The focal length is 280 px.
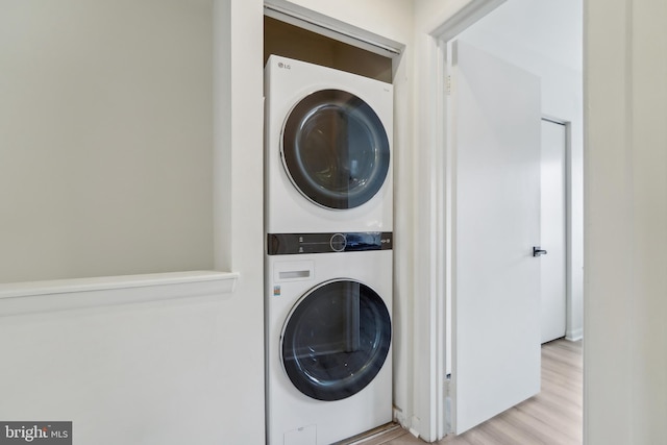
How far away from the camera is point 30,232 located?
4.14ft

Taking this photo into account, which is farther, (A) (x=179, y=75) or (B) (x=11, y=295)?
(A) (x=179, y=75)

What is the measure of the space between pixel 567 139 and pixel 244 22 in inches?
119

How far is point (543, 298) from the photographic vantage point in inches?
99.7

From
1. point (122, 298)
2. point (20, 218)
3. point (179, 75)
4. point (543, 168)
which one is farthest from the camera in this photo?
point (543, 168)

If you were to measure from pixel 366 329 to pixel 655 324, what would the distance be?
3.40ft

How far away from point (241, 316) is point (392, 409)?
104cm

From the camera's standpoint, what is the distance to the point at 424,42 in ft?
4.75

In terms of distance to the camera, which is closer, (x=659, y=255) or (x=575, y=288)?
(x=659, y=255)

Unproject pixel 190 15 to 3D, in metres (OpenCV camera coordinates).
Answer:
(-0.79, -1.15, 1.56)

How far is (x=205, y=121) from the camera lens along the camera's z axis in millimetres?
1595

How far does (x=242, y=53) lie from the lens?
1.16m

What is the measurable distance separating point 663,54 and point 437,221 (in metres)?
0.90

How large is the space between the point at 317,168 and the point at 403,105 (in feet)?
2.10

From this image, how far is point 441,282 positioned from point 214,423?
1.18m

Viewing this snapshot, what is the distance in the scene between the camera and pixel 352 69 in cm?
208

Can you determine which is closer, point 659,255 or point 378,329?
point 659,255

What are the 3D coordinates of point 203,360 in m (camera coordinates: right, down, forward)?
(-0.50, 0.53, 1.08)

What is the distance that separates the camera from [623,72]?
766mm

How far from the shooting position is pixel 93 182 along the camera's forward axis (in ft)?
4.48

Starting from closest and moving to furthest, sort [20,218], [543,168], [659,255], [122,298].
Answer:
[659,255] < [122,298] < [20,218] < [543,168]

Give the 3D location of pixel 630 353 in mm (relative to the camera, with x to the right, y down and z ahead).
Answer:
(798, 354, 758)

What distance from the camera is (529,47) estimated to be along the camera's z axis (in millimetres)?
2301
